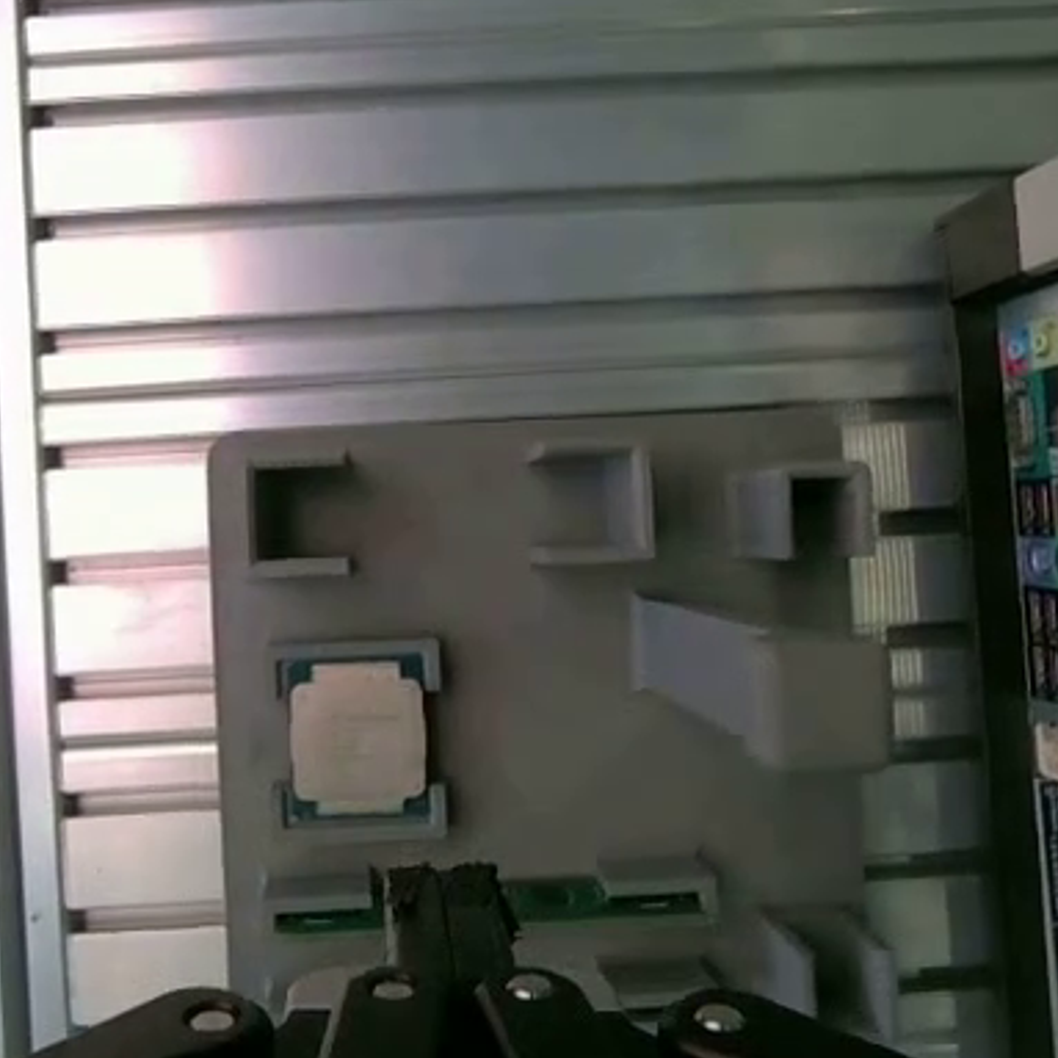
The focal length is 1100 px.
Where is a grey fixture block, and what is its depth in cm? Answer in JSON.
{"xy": [802, 697], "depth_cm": 23.3}
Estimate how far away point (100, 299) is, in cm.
38.1
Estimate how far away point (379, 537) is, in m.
0.373
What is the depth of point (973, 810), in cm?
37.8
